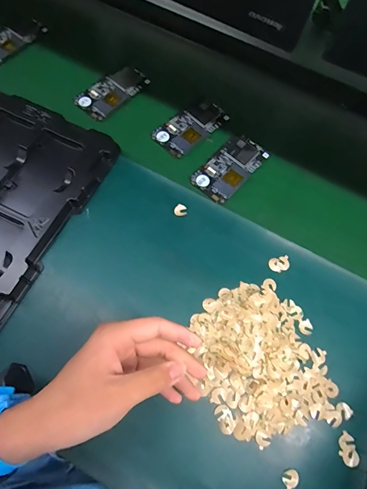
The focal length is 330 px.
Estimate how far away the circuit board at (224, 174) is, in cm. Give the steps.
Opposite edges: (254, 142), (204, 194)
Actual size ≈ 11.1 cm
Size in the image = √((254 − 204)² + (194 − 142)²) = 72 px
Depth = focal length × actual size / size in the image = 330 × 11.1 / 72 = 50.9 cm
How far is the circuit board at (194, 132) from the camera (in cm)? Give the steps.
Opposite edges: (162, 147), (216, 104)
Actual size ≈ 11.2 cm
Size in the image = √((216 − 162)² + (147 − 104)²) = 69 px
Depth = focal length × actual size / size in the image = 330 × 11.2 / 69 = 53.6 cm
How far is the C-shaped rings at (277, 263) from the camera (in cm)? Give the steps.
Opposite edges: (268, 267), (289, 262)
Actual size ≈ 2.9 cm
Size in the image = √((289 − 268)² + (267 − 262)²) = 22 px
Depth = focal length × actual size / size in the image = 330 × 2.9 / 22 = 43.5 cm
